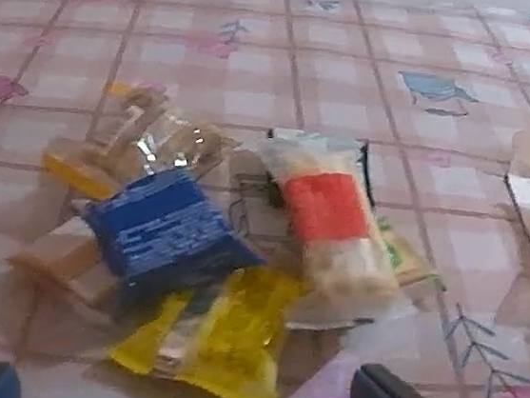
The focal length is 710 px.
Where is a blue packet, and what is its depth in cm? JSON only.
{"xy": [163, 236], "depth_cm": 29.5}
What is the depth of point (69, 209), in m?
0.365
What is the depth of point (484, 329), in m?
0.314
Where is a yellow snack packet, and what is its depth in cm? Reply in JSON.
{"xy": [216, 340], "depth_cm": 28.4}
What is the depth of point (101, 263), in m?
0.312
